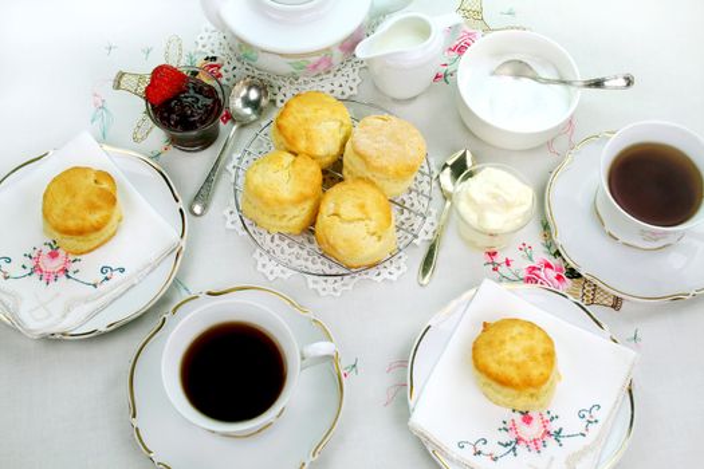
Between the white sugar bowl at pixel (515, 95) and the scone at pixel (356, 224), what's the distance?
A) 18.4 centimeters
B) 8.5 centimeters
A
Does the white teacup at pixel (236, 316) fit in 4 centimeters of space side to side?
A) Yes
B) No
B
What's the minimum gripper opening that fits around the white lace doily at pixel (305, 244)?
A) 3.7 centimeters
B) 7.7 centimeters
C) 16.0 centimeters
C
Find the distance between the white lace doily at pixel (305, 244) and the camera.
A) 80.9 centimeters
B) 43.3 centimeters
A
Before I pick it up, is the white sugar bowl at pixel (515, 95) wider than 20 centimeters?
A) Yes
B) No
B
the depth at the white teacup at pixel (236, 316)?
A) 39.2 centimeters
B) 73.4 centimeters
B
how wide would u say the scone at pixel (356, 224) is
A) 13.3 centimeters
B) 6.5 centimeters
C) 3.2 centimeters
B
